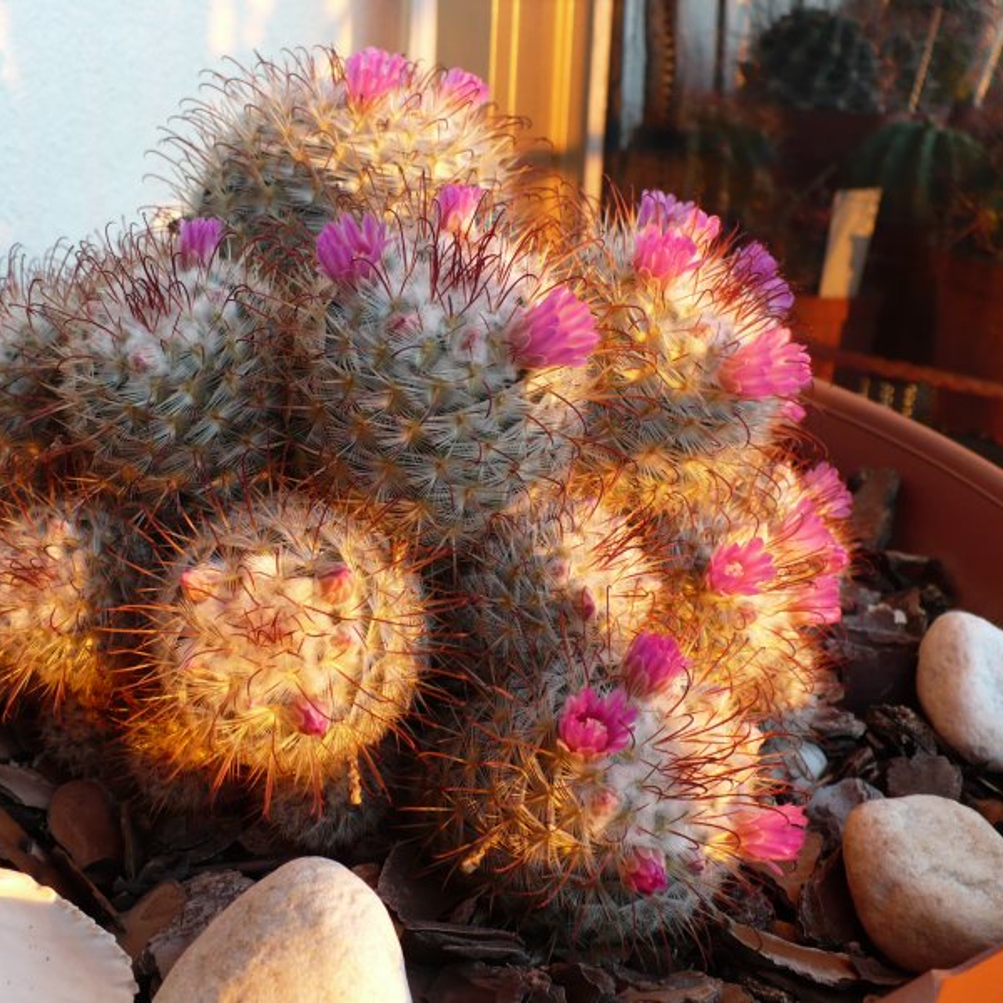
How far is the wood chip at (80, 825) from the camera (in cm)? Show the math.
Edge pixels: (84, 779), (84, 870)
Actual span ≈ 2.1 cm
Span in the image = 870 - 779 = 91 px
Focal length ≈ 1130 px
Distance = focal length * actual span / span in the image = 1130 * 2.1 / 91 = 26.1 cm
